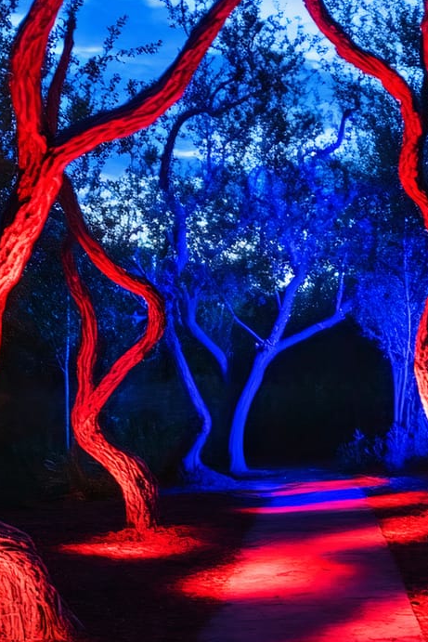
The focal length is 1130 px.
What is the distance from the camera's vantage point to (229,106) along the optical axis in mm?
16377

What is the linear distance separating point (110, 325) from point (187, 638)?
60.7 ft

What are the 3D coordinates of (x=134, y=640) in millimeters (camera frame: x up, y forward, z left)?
(-2089, 7478, 519)

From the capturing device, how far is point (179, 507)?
15.7 metres

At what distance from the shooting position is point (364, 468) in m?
23.3

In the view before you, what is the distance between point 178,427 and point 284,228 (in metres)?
5.71

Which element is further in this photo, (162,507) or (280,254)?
(280,254)

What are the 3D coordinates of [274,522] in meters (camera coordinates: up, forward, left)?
(-2.50, 14.05, -0.75)

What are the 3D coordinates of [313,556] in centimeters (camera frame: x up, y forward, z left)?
(-228, 1095, -96)

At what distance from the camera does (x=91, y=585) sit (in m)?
9.35

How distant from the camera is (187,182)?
2196 cm

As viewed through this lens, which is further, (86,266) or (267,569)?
(86,266)

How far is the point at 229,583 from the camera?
9812 mm

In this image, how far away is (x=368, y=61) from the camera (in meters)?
12.0

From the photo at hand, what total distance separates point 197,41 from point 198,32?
0.18 metres

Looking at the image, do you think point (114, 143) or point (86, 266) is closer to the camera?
point (114, 143)

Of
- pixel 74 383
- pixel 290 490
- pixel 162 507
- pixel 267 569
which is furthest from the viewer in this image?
pixel 74 383

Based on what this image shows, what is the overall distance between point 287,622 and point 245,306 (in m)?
22.2

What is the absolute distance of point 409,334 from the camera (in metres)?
23.2

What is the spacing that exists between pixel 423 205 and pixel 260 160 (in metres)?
9.03

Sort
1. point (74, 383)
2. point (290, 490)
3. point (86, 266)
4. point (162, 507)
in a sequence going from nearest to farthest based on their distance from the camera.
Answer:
point (162, 507) < point (290, 490) < point (86, 266) < point (74, 383)

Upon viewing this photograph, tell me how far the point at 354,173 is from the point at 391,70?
10.7 meters

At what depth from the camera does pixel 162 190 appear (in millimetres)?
20754
